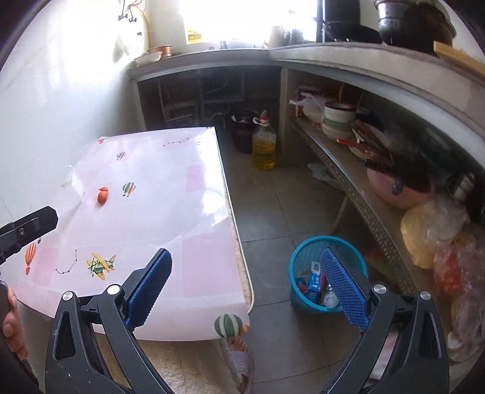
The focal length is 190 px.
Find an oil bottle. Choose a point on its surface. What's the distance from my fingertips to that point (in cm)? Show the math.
Where the fingertips would meet: pixel (249, 250), depth ≈ 12.9 cm
Oil bottle: pixel (265, 134), depth ≈ 108.5 cm
Forward = object depth - fingertip depth = 108.5 - 12.9 = 95.6 cm
Right of the fingertips ≈ 10.4 cm
Down from the fingertips ≈ -43.0 cm
Total distance = √(forward² + right² + down²) = √(95.6² + 10.4² + (-43.0)²) = 105.3 cm
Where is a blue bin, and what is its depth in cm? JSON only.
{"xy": [309, 252], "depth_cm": 56.8}
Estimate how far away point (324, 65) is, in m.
0.426
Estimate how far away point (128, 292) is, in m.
0.062
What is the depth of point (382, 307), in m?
0.049
